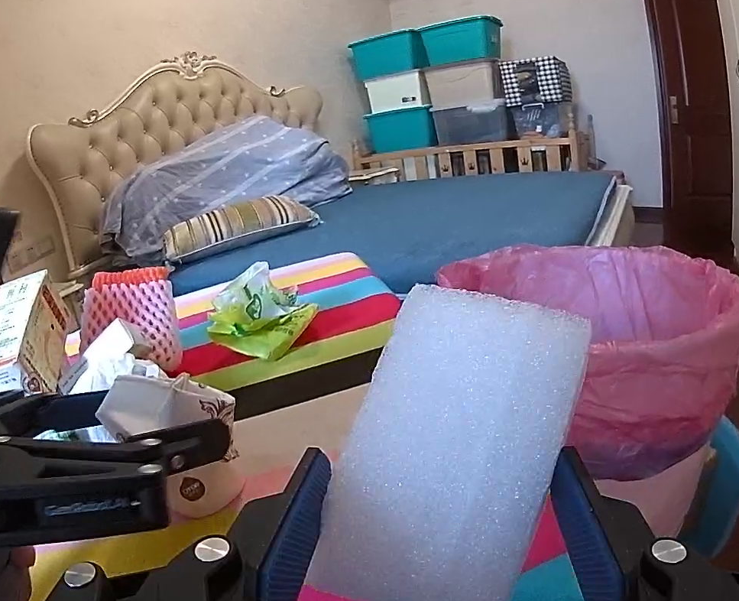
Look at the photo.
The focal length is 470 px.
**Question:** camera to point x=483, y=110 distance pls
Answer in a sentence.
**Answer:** It's roughly 312 centimeters from the lens.

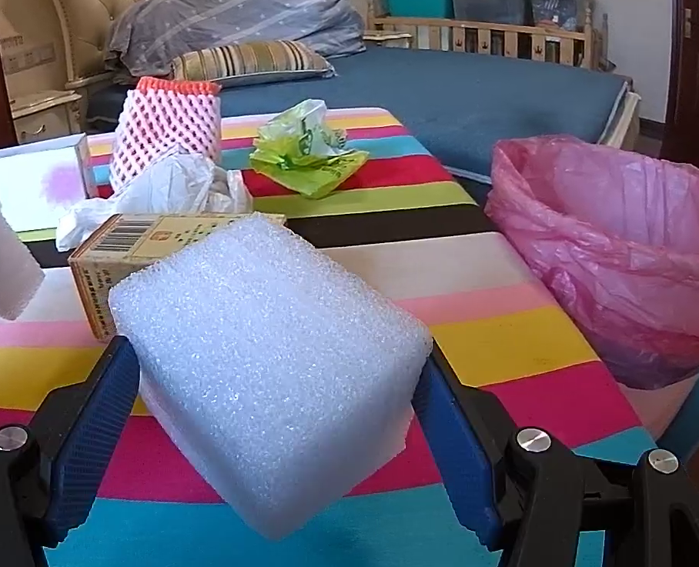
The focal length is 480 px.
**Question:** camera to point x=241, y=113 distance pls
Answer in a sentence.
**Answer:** It's roughly 118 centimeters from the lens.

